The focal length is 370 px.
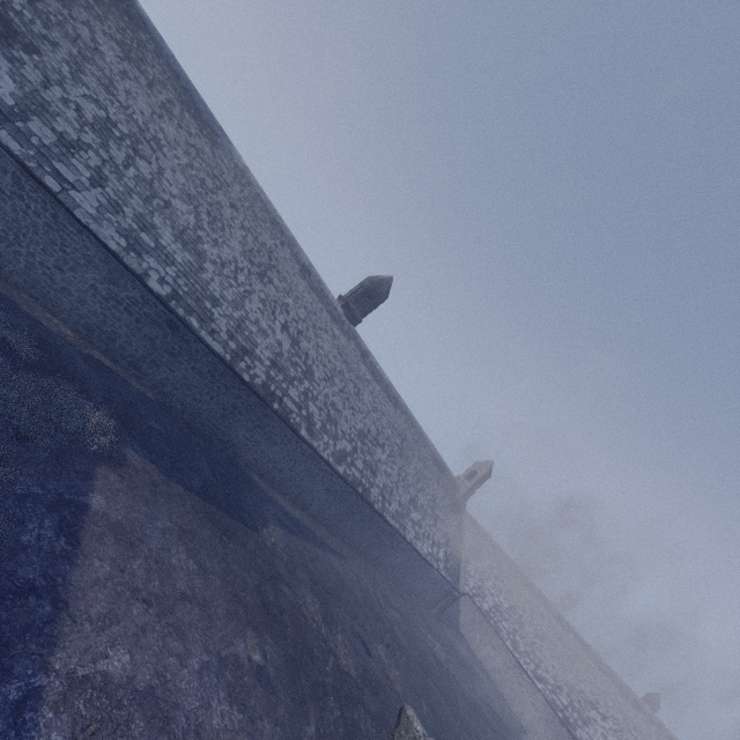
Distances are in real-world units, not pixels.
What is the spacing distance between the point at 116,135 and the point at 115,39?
3.91 metres

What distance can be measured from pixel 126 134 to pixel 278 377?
10525 millimetres

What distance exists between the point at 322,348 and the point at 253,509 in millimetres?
9410

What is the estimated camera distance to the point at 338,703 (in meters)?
10.5

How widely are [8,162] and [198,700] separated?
1405 cm

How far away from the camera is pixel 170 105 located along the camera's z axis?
48.9 feet

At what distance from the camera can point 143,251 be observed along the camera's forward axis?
12.8 meters

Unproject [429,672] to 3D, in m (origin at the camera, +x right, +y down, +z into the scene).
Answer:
(3.14, 15.92, 19.48)

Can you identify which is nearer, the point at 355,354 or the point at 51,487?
the point at 51,487

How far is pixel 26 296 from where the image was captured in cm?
1145

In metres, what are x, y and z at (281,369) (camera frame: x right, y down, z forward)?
(-4.21, -0.03, 17.59)

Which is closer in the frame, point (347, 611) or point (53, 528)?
point (53, 528)

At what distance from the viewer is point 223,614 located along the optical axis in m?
9.02

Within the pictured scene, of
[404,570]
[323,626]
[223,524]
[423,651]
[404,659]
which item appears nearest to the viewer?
[223,524]

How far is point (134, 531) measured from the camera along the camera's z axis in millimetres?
8422

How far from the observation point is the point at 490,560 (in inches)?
1745

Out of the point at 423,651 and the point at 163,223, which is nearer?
the point at 163,223

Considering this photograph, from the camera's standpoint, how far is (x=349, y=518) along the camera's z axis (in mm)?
22047

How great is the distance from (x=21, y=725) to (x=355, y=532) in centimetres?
1941

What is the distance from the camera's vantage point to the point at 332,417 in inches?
808

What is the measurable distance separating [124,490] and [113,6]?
56.3ft

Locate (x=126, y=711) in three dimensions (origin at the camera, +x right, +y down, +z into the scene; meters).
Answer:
(-3.71, 5.21, 5.64)

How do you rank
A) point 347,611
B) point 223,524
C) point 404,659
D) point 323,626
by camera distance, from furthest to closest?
point 404,659 > point 347,611 > point 323,626 > point 223,524
